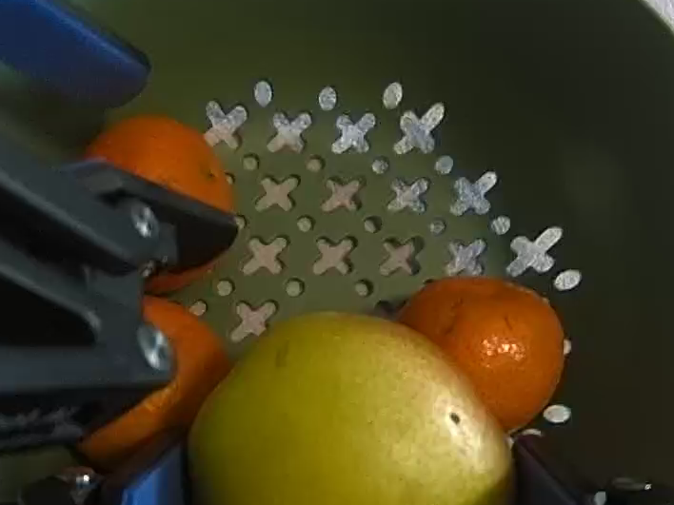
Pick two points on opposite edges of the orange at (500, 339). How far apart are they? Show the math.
Actual size: about 4.3 cm
Edges: (442, 280), (553, 393)
Size in the image = sqrt((553 - 442)^2 + (393 - 280)^2) = 158 px
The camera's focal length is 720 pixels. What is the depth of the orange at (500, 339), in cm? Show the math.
Distance from the camera = focal length * actual size / size in the image = 720 * 4.3 / 158 = 19.6 cm
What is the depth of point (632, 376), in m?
0.184
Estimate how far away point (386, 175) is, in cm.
23.4
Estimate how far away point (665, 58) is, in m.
0.175
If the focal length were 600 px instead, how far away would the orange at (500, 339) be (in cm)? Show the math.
Distance from the camera = focal length * actual size / size in the image = 600 * 4.3 / 158 = 16.3 cm
